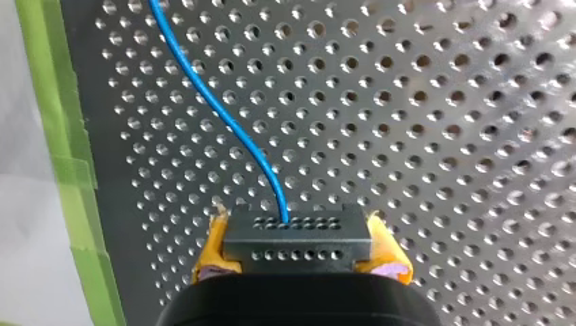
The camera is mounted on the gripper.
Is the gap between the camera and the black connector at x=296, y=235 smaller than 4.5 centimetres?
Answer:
No.
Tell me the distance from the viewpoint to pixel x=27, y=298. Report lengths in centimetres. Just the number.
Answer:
44.6
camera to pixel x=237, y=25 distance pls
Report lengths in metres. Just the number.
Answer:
0.253
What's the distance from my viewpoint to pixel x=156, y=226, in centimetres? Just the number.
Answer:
34.0
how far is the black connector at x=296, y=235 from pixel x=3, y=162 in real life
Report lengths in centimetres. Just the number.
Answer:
37.1
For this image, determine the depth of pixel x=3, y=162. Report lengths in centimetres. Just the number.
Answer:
37.3
